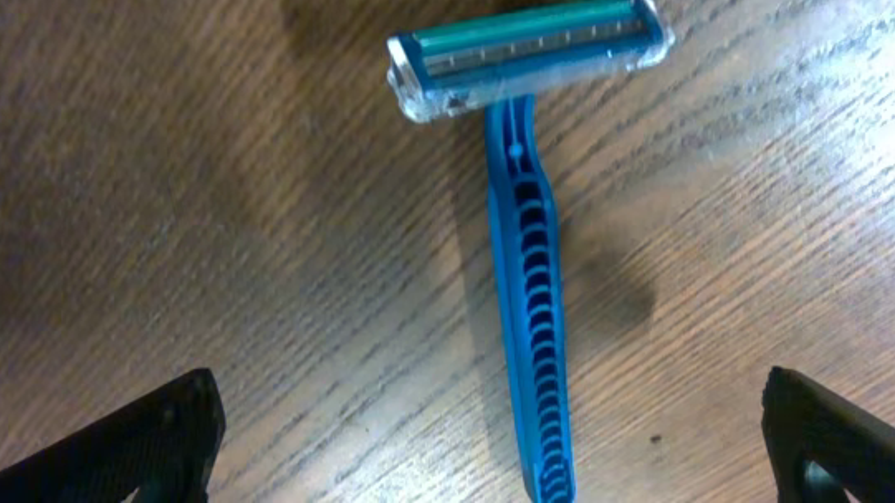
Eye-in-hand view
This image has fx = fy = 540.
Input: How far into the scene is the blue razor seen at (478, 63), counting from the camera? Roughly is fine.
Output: 72 millimeters
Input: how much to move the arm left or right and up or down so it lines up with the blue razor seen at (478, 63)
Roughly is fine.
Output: Right by 0 millimeters; up by 58 millimeters
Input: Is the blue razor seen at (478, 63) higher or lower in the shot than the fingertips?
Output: Higher
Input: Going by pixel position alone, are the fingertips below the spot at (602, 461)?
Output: No
